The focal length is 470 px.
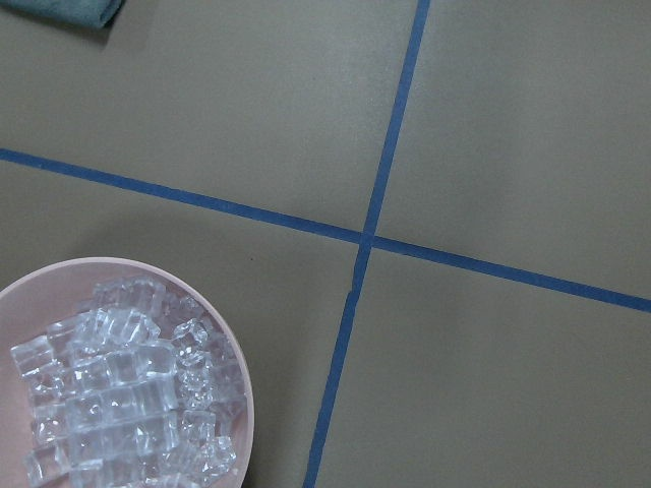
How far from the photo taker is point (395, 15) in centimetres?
41.1

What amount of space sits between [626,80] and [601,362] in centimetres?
23.8

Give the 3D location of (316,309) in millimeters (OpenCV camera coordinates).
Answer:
(-8, 55, 387)

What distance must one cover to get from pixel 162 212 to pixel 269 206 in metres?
0.09

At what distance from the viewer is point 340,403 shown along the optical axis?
37.9 cm

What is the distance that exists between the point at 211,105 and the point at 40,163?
0.16 metres

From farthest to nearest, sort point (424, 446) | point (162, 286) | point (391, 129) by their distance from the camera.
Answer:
1. point (391, 129)
2. point (424, 446)
3. point (162, 286)

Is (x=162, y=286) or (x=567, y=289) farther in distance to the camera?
(x=567, y=289)

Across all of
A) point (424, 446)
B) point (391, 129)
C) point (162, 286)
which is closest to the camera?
point (162, 286)

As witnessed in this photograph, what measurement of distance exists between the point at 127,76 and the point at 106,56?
0.092 ft

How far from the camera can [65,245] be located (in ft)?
1.31

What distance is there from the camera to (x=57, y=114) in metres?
0.41

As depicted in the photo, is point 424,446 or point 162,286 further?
point 424,446

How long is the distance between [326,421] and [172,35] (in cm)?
35.7

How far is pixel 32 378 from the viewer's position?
13.39 inches

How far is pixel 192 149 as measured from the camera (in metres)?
0.41

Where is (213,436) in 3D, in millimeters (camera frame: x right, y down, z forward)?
(-80, 137, 331)

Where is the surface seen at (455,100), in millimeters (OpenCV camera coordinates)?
(110, -122, 402)

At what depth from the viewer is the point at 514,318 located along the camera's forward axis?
38.1cm

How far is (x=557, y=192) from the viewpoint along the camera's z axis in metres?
0.39

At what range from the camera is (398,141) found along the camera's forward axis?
1.311 feet

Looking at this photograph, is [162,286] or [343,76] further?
[343,76]

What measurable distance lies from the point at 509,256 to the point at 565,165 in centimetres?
9.1
